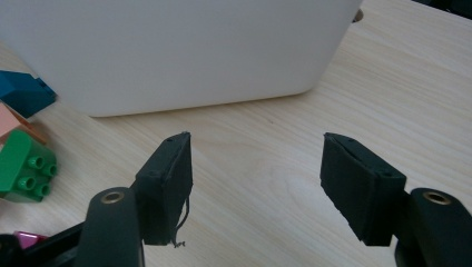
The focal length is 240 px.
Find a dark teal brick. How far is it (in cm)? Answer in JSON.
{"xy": [21, 92], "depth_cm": 21.0}
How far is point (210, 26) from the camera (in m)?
0.15
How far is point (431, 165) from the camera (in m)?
0.21
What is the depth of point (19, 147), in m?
0.17
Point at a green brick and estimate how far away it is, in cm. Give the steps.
Location: (21, 167)
Opposite edges: (28, 135), (28, 201)
Size in pixels = 201 - 135 = 66 px
Real size ~ 4.9 cm
Distance = focal length * real size / size in pixels = 240 * 4.9 / 66 = 17.8 cm
